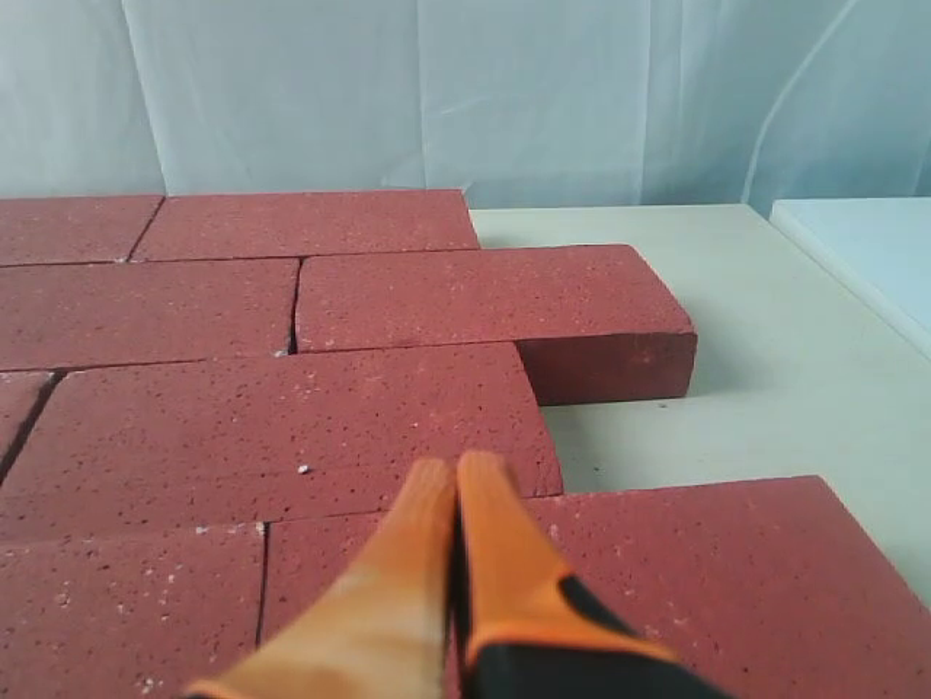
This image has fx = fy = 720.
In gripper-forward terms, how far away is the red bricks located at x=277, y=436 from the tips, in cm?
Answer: 19.3 centimeters
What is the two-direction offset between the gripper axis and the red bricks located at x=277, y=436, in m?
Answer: Left 0.084 meters and down 0.095 meters
